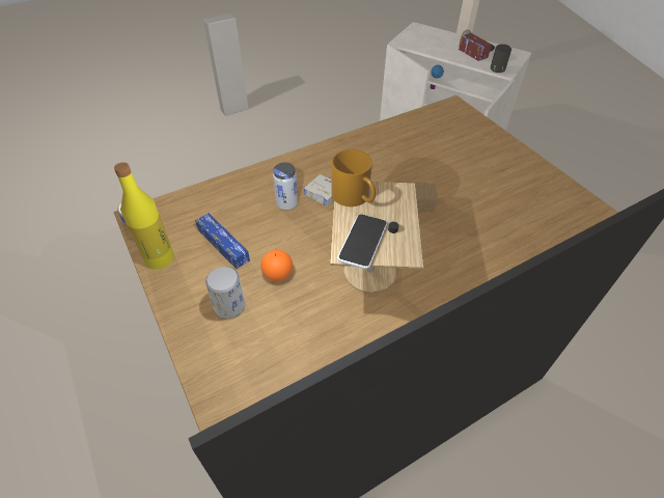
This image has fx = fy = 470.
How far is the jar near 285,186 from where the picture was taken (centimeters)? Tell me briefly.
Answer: That's 127.7 centimeters.
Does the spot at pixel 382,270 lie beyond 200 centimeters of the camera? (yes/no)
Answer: No.
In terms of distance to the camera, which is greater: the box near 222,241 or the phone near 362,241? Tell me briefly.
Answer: The box is further.
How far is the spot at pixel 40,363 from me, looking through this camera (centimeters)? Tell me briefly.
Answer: It's about 200.1 centimeters away.
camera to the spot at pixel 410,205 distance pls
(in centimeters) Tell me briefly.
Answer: Somewhere near 109.4 centimeters.
